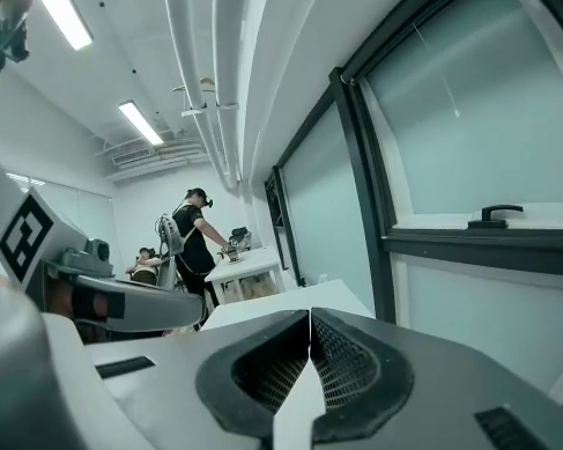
| range to the point at (178, 164) | 3.41 m |
| range to the point at (302, 192) | 1.68 m |
| range to the point at (236, 241) | 3.37 m |
